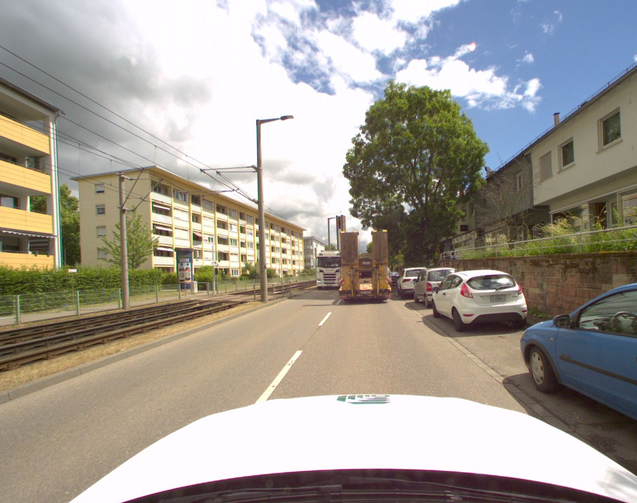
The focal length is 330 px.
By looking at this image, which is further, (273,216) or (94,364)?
(273,216)

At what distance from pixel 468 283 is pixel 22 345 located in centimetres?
1240

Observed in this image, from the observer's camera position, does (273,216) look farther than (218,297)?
Yes

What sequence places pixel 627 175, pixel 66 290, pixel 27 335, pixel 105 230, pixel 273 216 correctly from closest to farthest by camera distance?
pixel 27 335 < pixel 627 175 < pixel 66 290 < pixel 105 230 < pixel 273 216

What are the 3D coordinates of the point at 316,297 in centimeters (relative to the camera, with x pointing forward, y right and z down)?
(2034, 2, 287)

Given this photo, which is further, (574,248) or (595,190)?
(595,190)

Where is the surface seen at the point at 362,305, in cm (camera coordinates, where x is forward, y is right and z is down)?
(1485, 209, 246)

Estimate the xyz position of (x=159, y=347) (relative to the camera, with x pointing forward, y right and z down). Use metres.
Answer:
(7.37, -3.33, 2.05)

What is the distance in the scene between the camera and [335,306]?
579 inches

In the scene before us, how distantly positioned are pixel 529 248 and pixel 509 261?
0.99 metres

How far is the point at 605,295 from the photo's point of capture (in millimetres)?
2794

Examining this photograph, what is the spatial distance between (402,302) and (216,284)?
997 inches

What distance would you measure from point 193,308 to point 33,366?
37.2 ft

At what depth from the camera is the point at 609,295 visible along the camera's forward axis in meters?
2.75

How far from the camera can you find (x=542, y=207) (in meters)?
17.1

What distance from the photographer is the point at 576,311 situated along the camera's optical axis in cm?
313

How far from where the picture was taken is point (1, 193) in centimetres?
2445

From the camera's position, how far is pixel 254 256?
6830cm

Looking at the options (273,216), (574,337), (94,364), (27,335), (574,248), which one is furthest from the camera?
(273,216)

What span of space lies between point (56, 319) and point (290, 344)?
533 inches

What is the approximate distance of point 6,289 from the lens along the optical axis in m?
18.6

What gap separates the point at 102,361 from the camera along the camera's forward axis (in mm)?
6021

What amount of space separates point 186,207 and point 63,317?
1411 inches
